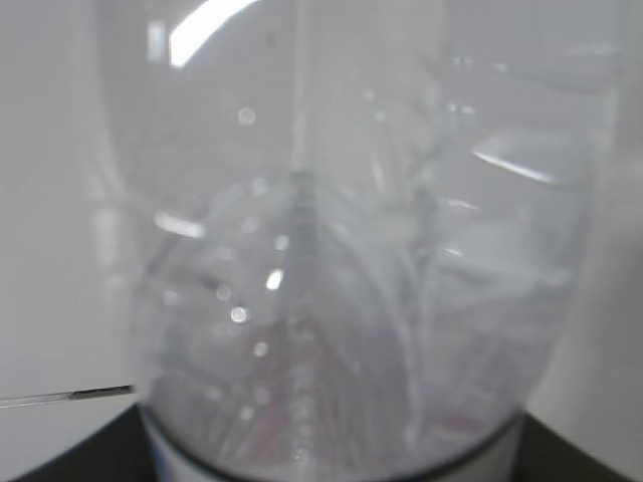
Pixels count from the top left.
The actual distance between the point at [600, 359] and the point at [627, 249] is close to two inches.
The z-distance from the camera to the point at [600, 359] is eight inches.
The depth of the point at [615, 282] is seven inches.
